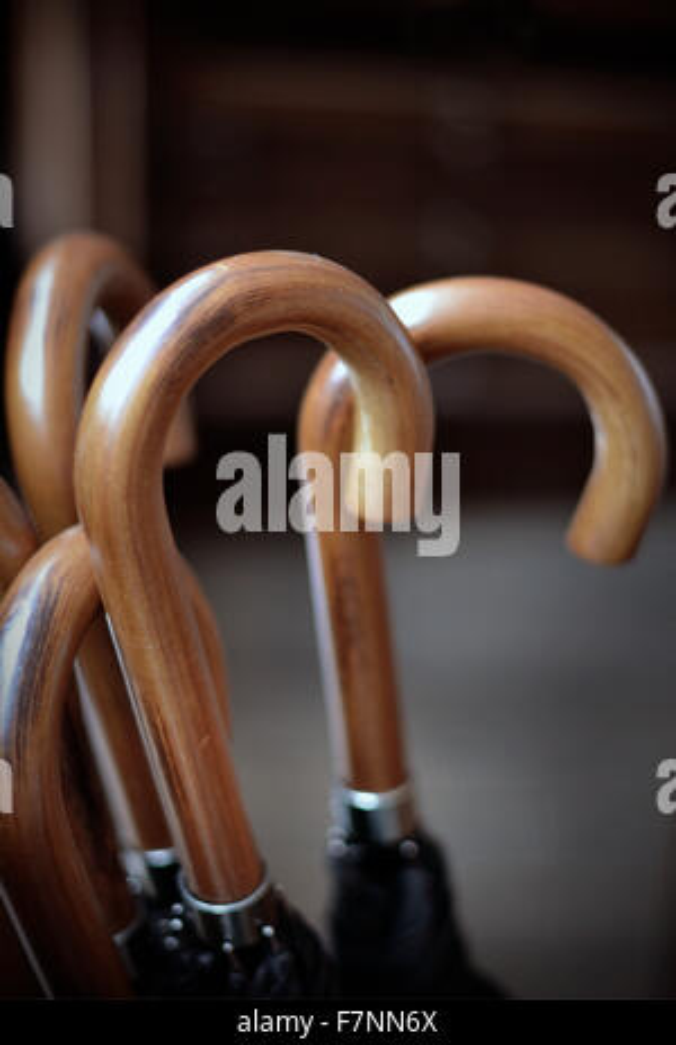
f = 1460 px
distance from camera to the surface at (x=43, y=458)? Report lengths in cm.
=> Depth: 48.3 cm.
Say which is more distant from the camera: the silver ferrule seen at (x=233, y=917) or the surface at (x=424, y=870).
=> My answer is the surface at (x=424, y=870).
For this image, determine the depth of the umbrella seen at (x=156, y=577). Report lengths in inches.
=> The depth is 17.1 in.
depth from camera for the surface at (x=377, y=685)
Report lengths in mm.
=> I'd say 544 mm.
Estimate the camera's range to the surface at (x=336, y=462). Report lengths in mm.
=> 508 mm from the camera.
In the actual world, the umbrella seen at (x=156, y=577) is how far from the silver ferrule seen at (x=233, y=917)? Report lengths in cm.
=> About 11.8 cm, straight-line.
